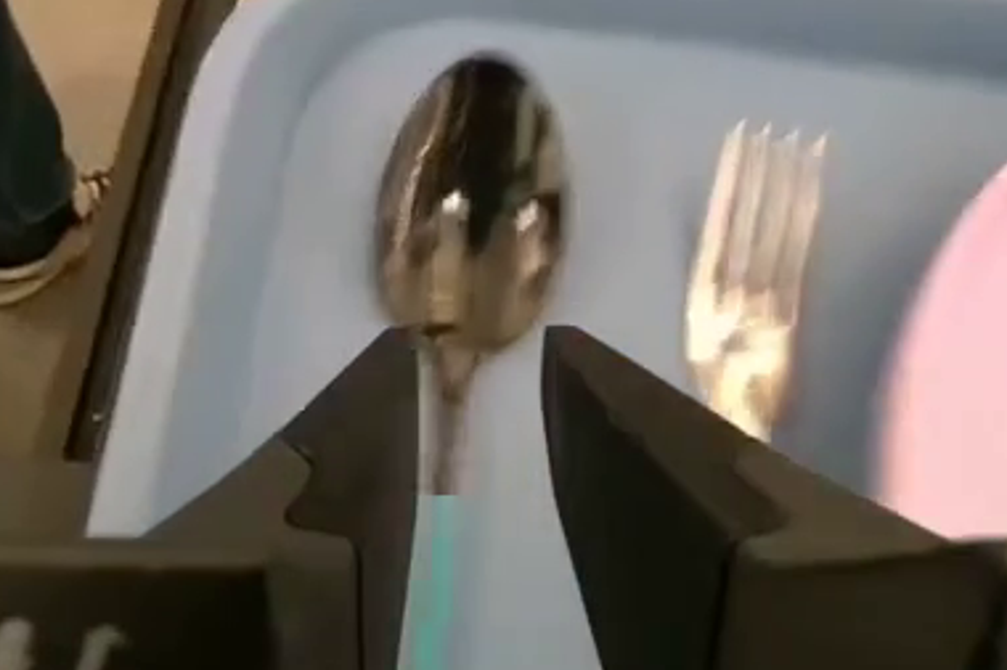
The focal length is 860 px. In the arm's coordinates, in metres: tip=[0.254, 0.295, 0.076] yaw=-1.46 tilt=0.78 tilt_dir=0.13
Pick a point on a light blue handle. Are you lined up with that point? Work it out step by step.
Light blue handle: at (443, 554)
Spot straight below the gripper: (449, 454)
Error right in the image ≈ -0.001 m
Error up in the image ≈ -0.020 m
Image right, in the arm's axes = (cos(yaw), sin(yaw)) = (cos(-1.46), sin(-1.46)) = (0.111, -0.994)
Image up, in the arm's axes = (-sin(yaw), cos(yaw)) = (0.994, 0.111)
Move = error right · image right + error up · image up = -0.001 · (0.111, -0.994) + (-0.020) · (0.994, 0.111) = (-0.020, -0.001) m
Goal = tip + move = (0.254, 0.295) + (-0.020, -0.001) = (0.234, 0.294) m
Distance to move = √((-0.020)² + (-0.001)²) = 0.02002 m
Lined up (within 0.02 m)? 0.02002 ≥ 0.02, so no
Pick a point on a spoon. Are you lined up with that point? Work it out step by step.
Spoon: at (467, 210)
Spot straight below the gripper: (449, 454)
Error right in the image ≈ 0.004 m
Error up in the image ≈ 0.046 m
Image right, in the arm's axes = (cos(yaw), sin(yaw)) = (cos(-1.46), sin(-1.46)) = (0.111, -0.994)
Image up, in the arm's axes = (-sin(yaw), cos(yaw)) = (0.994, 0.111)
Move = error right · image right + error up · image up = 0.004 · (0.111, -0.994) + 0.046 · (0.994, 0.111) = (0.046, 0.001) m
Goal = tip + move = (0.254, 0.295) + (0.046, 0.001) = (0.300, 0.296) m
Distance to move = √(0.046² + 0.001²) = 0.046 m
Lined up (within 0.02 m)? 0.046 ≥ 0.02, so no
